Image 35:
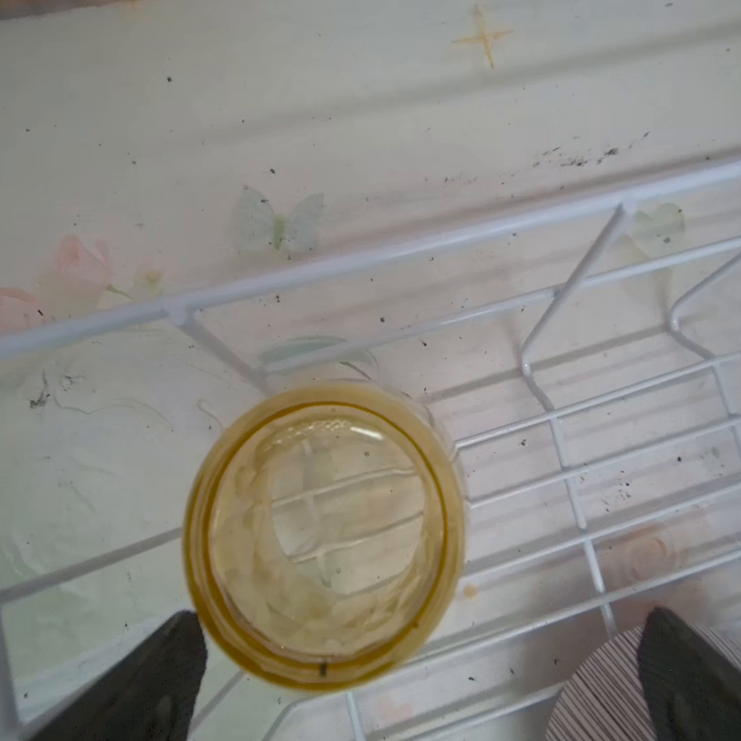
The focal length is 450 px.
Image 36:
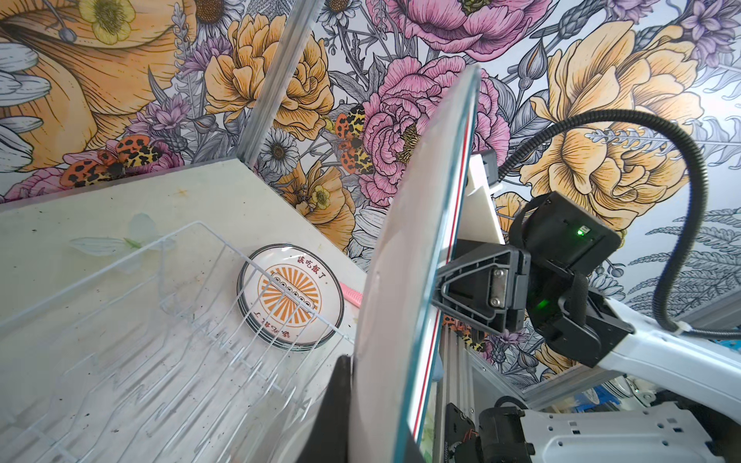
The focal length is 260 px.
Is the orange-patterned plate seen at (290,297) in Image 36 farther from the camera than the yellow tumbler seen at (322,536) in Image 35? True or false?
true

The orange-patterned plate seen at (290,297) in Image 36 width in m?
0.174

